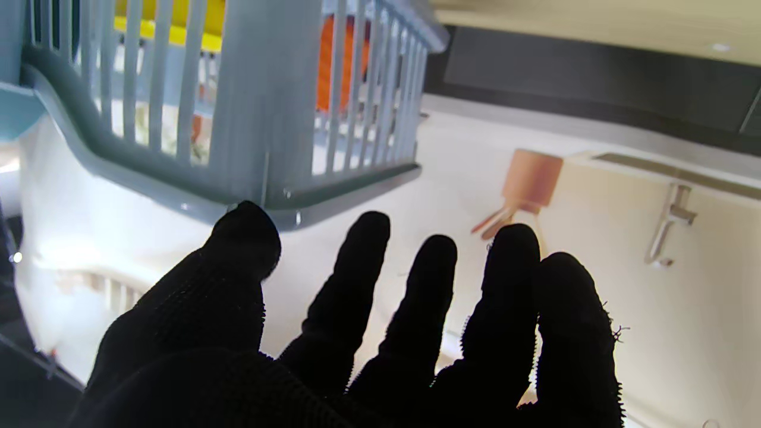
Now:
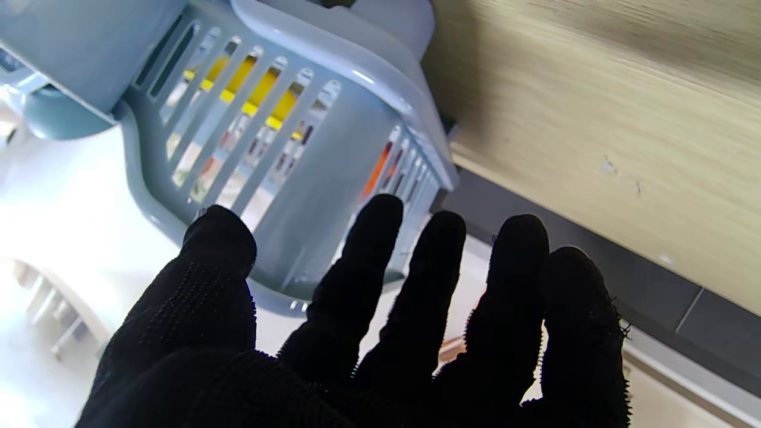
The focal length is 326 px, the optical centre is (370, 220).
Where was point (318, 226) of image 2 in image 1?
[277, 124]
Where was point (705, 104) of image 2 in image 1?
out of view
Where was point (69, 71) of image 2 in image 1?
out of view
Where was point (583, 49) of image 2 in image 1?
out of view
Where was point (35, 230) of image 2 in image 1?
[82, 243]
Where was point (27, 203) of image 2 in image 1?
[61, 222]
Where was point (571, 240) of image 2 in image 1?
[600, 68]
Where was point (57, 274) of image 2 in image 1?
[119, 275]
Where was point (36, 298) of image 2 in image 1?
[113, 299]
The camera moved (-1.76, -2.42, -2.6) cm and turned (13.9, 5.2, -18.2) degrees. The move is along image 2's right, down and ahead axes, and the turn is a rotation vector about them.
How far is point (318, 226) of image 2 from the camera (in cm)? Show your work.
In image 1: (277, 124)
Lens distortion: small
Corrected for the turn = (277, 124) rotated by (-13.9, -5.2, 18.2) degrees = (272, 175)
Disparity in y = 175 - 226 = -51 px
Pixels from centre = 175 - 220 = -45 px
Depth = (focal length * move down - pixels from centre * move ahead) / disparity = (326 * (-2.42) - (-45) * (-2.6)) / (-51) = (-788.92 - 117) / (-51) = -905.92 / (-51) = 17.8 cm
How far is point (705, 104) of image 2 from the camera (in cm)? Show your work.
In image 1: out of view, so can't triangulate
Depth by eye ≈ 14.9 cm
